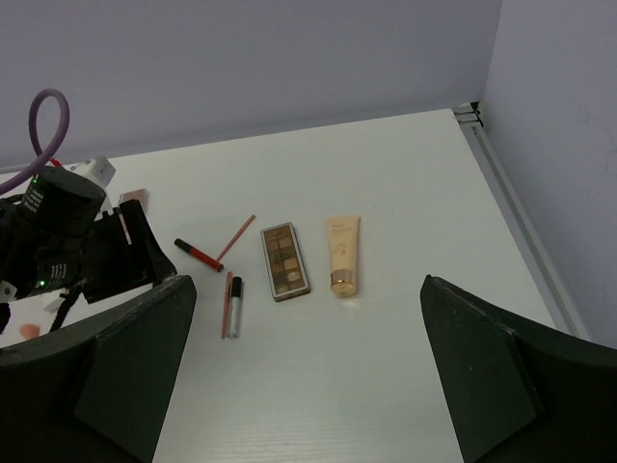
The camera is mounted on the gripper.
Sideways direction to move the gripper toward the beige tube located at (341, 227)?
Right.
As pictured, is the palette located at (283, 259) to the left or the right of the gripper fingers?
Left.
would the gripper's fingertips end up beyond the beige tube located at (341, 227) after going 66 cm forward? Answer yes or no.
Yes.
